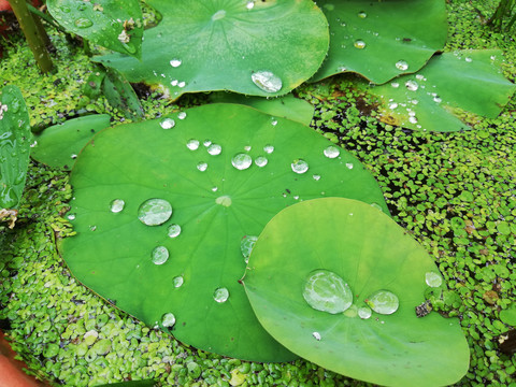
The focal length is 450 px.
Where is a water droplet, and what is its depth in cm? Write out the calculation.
Position in the image: (327, 291)
Edges: (306, 281), (350, 304)
Size in pixels = √((350 - 306)² + (304 - 281)²) = 50 px
Real size ≈ 2.2 cm
Depth = focal length · real size / size in pixels = 450 · 2.2 / 50 = 19.8 cm
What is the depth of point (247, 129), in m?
0.260
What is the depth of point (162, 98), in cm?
29.6
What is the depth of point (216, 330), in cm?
20.7
